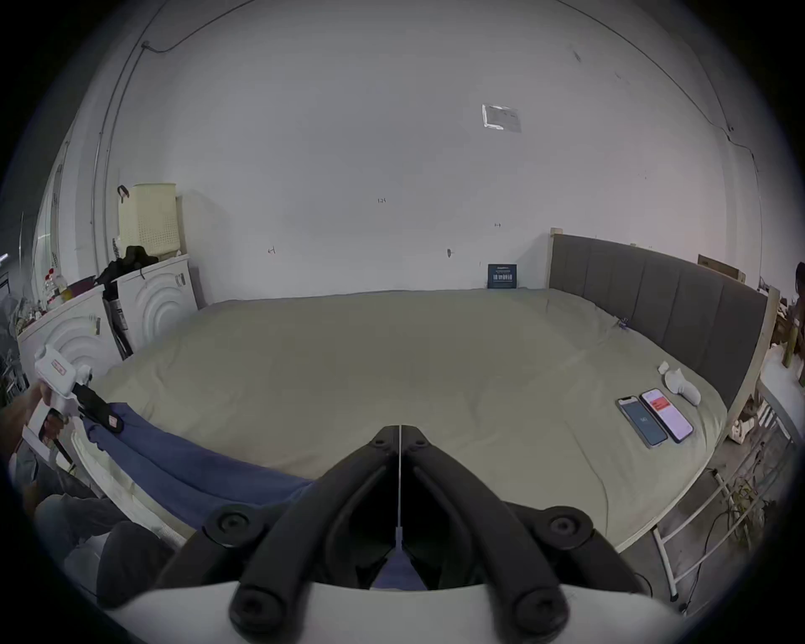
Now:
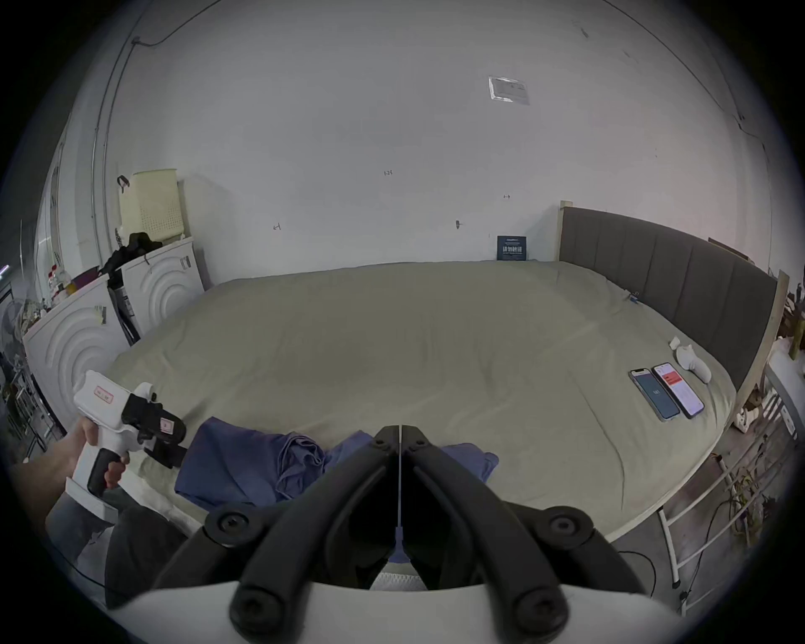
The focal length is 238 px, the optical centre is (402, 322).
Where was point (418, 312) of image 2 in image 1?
[407, 343]
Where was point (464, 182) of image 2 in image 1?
[456, 211]
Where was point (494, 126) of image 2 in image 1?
[487, 155]
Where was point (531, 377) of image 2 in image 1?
[517, 408]
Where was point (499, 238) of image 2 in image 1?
[490, 266]
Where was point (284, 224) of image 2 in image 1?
[279, 247]
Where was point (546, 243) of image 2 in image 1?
[536, 271]
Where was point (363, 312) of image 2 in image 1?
[353, 341]
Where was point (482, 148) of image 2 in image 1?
[474, 177]
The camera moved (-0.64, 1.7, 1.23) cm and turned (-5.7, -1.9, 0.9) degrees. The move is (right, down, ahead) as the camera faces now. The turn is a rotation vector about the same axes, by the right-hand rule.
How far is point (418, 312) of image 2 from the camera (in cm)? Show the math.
In image 1: (407, 343)
Lens distortion: small
Without the rotation = (407, 343) rotated by (5.7, 1.9, -0.9) degrees = (415, 319)
Shift in y = 319 - 312 = 7 px, too small to triangulate
Depth by eye ≈ 64.0 cm
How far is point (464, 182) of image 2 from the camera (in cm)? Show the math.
In image 1: (456, 211)
Lens distortion: too large to triangulate
Depth by eye ≈ 105.3 cm
